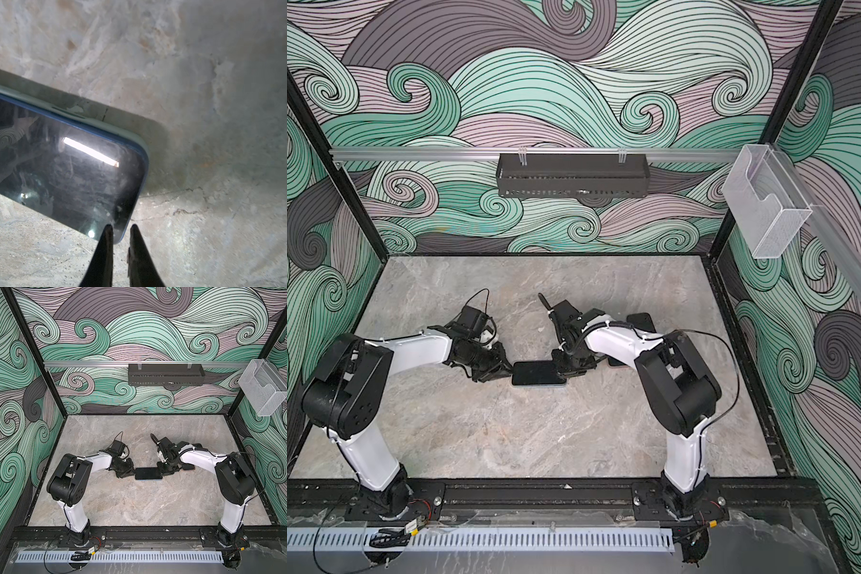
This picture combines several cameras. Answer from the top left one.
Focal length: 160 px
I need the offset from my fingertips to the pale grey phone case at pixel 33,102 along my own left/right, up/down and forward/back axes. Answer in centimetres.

5.0 centimetres to the left, 6.4 centimetres up and 3.3 centimetres forward to get there.

